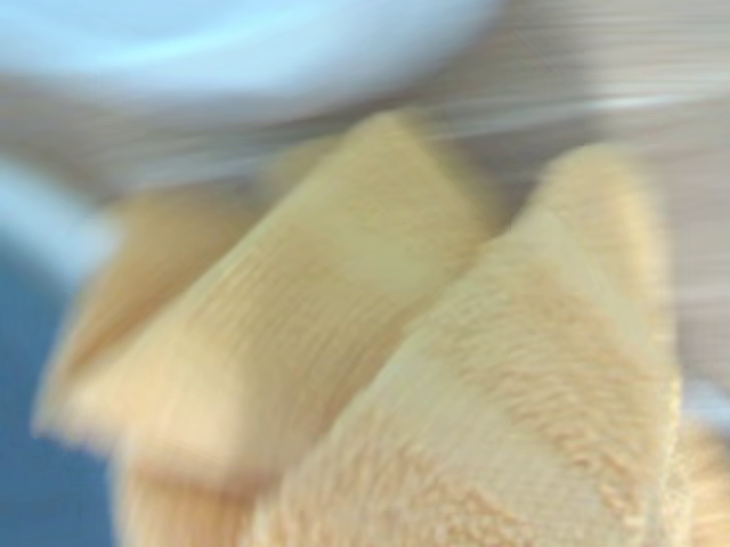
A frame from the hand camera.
Find the depth of the spot at (76, 117). I need it in cm. Digits only.
Answer: 22.2
what is distance of the spot at (684, 140) to the camera
I need it in cm. Digits only.
Answer: 20.9
How far away from the viewer does the spot at (679, 157) sit, in cm? Digits only.
Answer: 21.0
Estimate the true distance between the spot at (689, 152) and the spot at (43, 120). I need it in cm. Digits only.
Answer: 20.4
Say the depth of the spot at (43, 120). I need it in cm. Digits only.
Answer: 22.4
